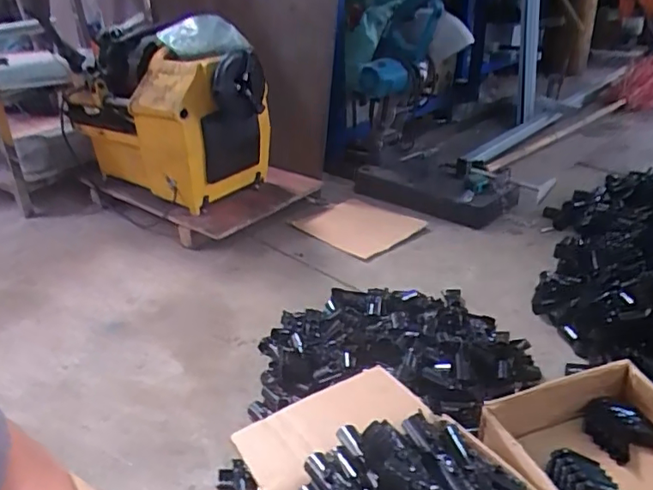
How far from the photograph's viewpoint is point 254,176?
62.19 inches

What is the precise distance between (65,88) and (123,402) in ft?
3.172

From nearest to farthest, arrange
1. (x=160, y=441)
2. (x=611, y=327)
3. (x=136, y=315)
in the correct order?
(x=160, y=441) < (x=611, y=327) < (x=136, y=315)

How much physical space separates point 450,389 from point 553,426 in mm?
168

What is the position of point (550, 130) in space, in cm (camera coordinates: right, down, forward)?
(88.4, -45.4, 225.4)

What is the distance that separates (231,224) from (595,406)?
2.962 feet

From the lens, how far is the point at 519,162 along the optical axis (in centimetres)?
201.8

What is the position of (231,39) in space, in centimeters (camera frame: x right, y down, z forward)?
(-24.2, -52.2, 143.9)

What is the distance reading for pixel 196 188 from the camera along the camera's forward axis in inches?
56.18

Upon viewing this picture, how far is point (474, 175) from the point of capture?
161.2 cm

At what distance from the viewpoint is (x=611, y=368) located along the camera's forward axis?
35.38 inches

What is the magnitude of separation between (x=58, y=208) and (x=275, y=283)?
30.24 inches

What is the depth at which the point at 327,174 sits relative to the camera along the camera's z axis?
1.951 meters

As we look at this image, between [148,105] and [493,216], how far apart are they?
0.968 m

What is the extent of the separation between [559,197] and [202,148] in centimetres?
97.6

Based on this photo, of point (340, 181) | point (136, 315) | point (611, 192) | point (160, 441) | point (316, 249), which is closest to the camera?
point (160, 441)

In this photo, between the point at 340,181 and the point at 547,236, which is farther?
the point at 340,181

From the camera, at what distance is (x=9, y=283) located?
4.399 feet

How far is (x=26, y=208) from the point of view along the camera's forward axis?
1.672 meters

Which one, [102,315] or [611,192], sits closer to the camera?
[102,315]

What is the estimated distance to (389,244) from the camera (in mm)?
1530

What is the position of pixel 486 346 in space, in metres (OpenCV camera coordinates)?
(0.295, 0.187, 1.057)

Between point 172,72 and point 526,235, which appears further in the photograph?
point 526,235
